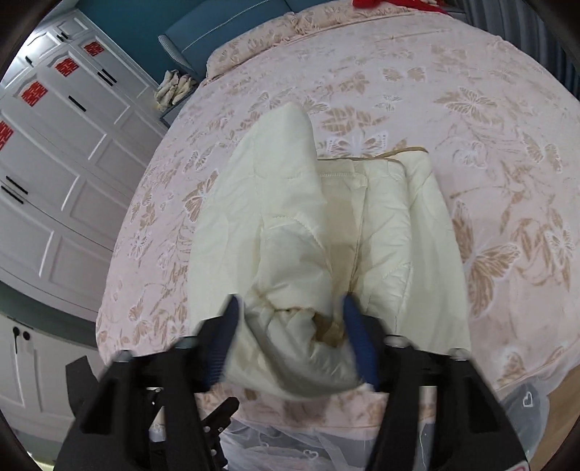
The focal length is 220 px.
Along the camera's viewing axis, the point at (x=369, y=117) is 35.9 cm out.
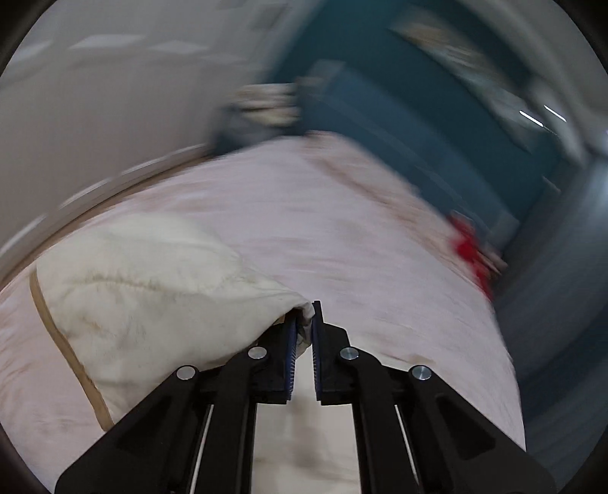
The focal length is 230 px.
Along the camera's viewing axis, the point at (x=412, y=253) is 103.6 cm out.
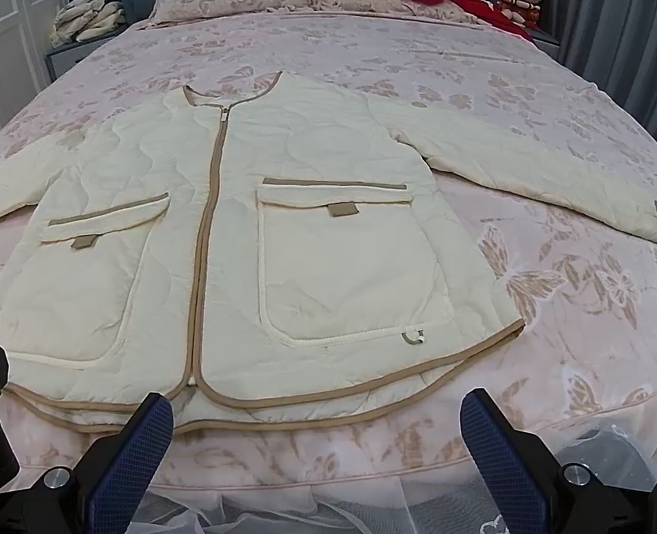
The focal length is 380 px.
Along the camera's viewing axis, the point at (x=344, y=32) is 104.3 cm out.
